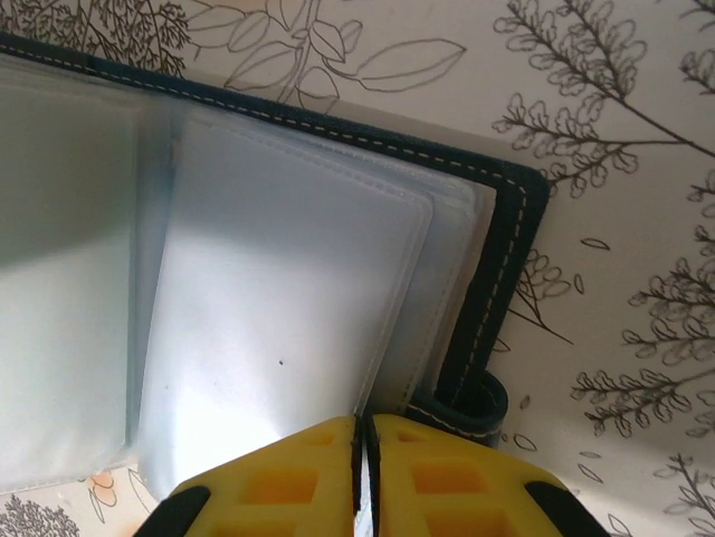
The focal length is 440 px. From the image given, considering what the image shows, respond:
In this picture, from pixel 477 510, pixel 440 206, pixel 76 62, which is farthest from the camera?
pixel 76 62

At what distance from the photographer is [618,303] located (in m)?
0.08

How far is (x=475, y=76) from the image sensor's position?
0.258 feet

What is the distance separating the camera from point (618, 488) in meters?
0.09

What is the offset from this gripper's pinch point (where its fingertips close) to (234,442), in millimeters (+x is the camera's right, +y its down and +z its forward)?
(-32, 7, 14)

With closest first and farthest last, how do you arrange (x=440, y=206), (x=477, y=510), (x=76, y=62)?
(x=477, y=510) → (x=440, y=206) → (x=76, y=62)

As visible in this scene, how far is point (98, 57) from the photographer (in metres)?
0.10

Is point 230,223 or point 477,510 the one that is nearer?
point 477,510

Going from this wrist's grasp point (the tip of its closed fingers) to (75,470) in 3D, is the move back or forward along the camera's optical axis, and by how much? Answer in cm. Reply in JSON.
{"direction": "forward", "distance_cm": 1.8}

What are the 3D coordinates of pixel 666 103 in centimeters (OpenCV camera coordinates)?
(5.0, -2.7, 7.1)

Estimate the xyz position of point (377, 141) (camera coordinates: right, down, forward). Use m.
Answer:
(0.003, -0.025, 0.085)

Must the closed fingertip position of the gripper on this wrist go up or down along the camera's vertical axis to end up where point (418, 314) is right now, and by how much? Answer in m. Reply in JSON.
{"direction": "up", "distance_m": 0.027}

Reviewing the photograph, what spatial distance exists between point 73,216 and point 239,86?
45 millimetres

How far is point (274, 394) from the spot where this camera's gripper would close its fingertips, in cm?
2.2

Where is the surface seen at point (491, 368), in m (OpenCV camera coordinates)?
(0.027, 0.021, 0.091)

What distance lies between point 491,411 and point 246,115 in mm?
80

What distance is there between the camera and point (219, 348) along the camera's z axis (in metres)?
0.10

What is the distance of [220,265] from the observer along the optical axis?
0.318 ft

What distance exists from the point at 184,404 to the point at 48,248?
48 mm

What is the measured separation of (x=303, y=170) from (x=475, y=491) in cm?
6.5

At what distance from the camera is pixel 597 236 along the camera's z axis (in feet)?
0.26

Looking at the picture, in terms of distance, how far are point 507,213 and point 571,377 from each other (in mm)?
36

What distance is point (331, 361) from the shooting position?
3.56 inches

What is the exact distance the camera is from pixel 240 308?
9.6cm

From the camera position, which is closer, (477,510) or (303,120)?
(477,510)

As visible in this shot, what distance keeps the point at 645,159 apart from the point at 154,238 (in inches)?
4.03
